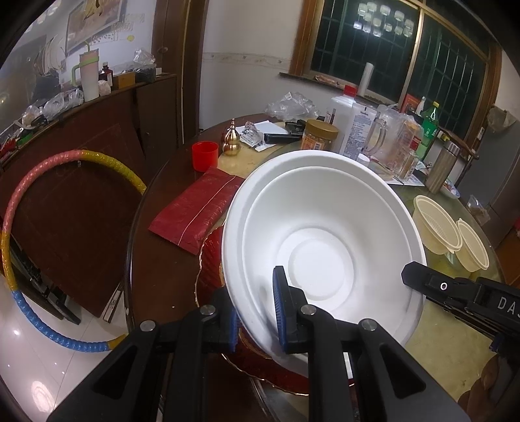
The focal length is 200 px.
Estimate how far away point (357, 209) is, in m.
0.154
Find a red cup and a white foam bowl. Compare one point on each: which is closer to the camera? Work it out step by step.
Red cup: at (205, 156), depth ≈ 35.6 cm
White foam bowl: at (318, 234), depth ≈ 16.3 cm
Compare the depths: 16.3 < 35.6
Answer: white foam bowl
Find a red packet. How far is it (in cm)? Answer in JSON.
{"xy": [195, 211], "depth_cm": 28.0}
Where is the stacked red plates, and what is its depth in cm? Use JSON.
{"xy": [211, 260], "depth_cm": 16.4}
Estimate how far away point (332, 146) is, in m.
0.370
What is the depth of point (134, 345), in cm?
5.4
